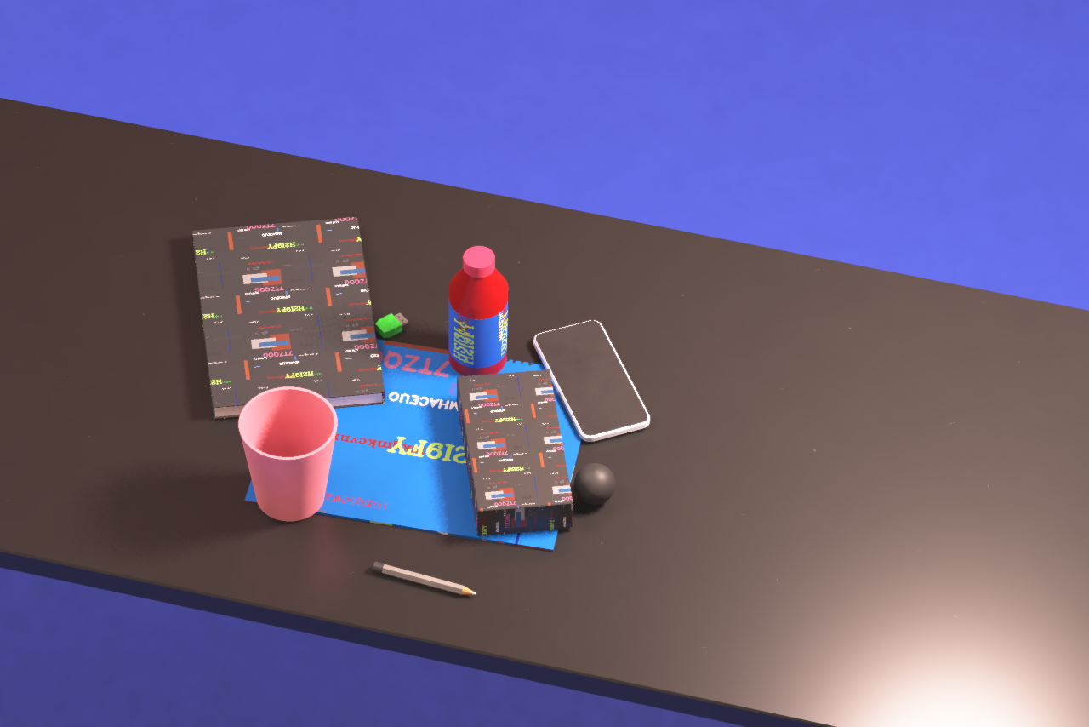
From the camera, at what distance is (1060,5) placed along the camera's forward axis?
5570mm

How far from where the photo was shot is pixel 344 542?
3995mm

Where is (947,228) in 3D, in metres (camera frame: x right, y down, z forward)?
(0.499, -0.167, 5.281)

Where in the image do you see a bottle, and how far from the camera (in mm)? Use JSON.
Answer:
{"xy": [478, 316], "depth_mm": 4076}

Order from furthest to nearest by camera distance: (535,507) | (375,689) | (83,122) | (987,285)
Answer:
(987,285), (375,689), (83,122), (535,507)

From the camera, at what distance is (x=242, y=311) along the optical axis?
13.684ft

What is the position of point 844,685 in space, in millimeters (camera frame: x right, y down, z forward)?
(273, 294, 3889)

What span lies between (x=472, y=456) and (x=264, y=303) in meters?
0.300

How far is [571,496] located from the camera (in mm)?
3987

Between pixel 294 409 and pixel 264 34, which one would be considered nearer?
pixel 294 409

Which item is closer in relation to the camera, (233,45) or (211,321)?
(211,321)

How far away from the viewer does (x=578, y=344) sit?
416.2cm

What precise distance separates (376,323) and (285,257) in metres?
0.122

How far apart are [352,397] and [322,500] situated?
0.134 meters

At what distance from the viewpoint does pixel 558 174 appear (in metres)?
5.332

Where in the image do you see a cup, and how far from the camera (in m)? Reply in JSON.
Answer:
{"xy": [288, 450], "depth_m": 4.031}

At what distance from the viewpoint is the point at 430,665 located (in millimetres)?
4785

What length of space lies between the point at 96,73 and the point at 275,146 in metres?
0.267

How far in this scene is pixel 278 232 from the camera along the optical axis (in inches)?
167.21
